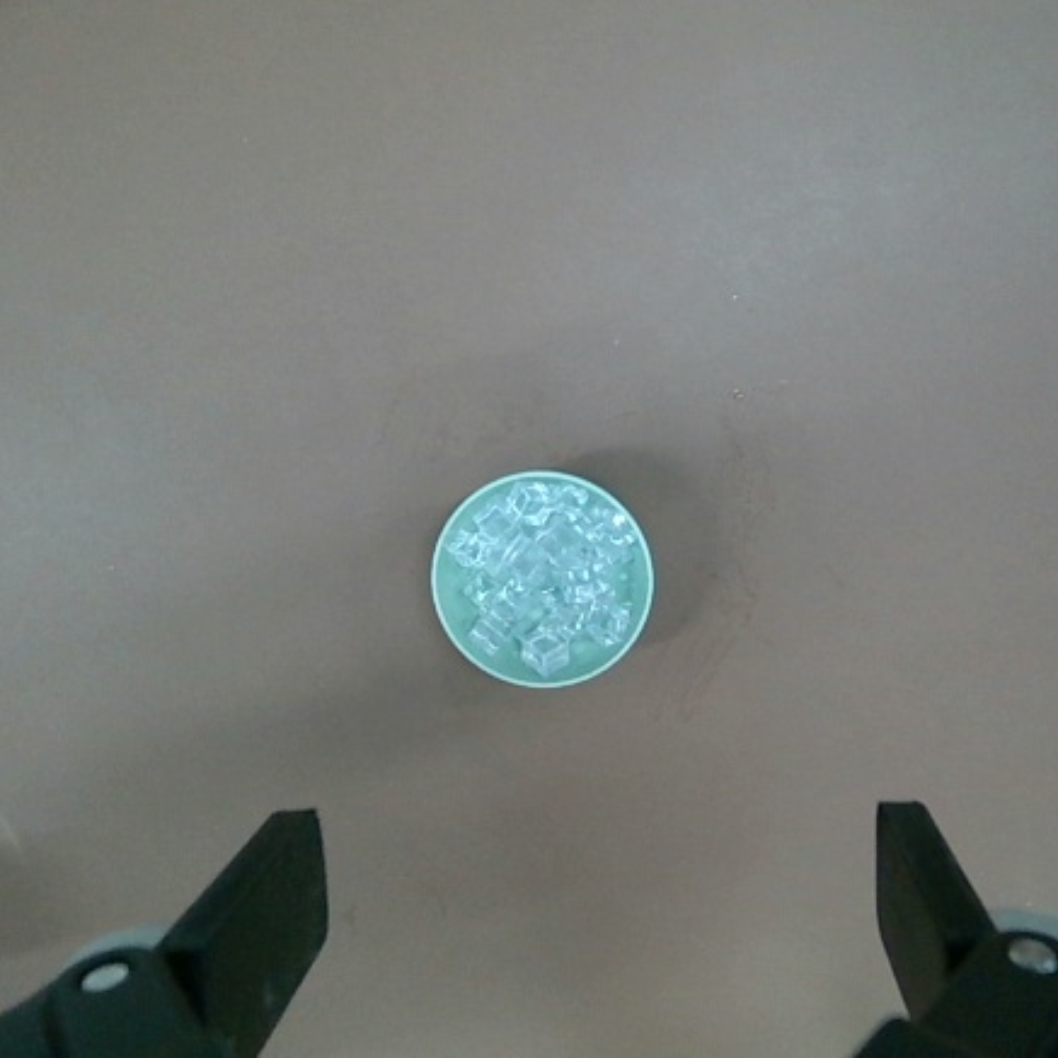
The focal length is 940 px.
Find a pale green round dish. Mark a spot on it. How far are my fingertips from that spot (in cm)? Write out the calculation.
Where the fingertips would meet: pixel (601, 821), depth ≈ 16.4 cm
Pale green round dish: pixel (504, 664), depth ≈ 58.0 cm
Ahead = object depth - fingertip depth = 58.0 - 16.4 = 41.6 cm
Right of the fingertips ≈ -8.8 cm
Down from the fingertips ≈ 5.4 cm
Straight-line distance = sqrt(ahead^2 + right^2 + down^2) = sqrt(41.6^2 + (-8.8)^2 + 5.4^2) = 42.9 cm
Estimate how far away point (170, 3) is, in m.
0.567
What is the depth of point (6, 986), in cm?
66.1
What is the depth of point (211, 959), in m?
0.113
